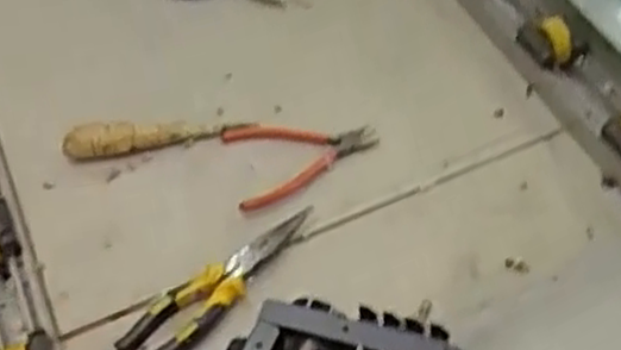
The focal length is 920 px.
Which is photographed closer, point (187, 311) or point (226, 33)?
point (187, 311)

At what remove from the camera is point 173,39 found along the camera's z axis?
117.3cm

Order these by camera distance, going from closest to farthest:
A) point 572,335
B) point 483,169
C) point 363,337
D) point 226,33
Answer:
point 363,337, point 572,335, point 483,169, point 226,33

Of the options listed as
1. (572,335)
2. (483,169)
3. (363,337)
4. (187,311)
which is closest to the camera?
(363,337)

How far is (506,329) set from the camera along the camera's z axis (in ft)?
2.21

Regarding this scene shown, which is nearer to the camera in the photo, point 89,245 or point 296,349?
point 296,349

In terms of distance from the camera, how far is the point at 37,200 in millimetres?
898

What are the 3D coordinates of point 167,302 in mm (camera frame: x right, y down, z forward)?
(-121, 109, 792)

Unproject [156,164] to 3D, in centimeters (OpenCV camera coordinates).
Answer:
(-14.9, -1.0, 91.0)

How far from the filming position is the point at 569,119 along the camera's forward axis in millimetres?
881

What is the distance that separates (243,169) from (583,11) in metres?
0.38

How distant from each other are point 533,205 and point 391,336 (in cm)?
35.9

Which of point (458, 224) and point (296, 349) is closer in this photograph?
point (296, 349)

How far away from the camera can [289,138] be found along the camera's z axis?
2.977ft

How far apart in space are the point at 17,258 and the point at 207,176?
0.614 ft

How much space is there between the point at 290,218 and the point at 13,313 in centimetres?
24.8

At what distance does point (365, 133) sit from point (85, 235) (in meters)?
0.28

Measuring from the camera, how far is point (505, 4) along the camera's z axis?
38.99 inches

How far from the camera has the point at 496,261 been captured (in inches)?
31.82

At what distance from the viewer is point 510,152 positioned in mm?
869

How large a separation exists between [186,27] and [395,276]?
19.30 inches

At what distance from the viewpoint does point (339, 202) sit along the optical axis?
0.85 m

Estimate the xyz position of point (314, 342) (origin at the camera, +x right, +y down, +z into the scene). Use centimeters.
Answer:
(0.3, 9.6, 52.8)
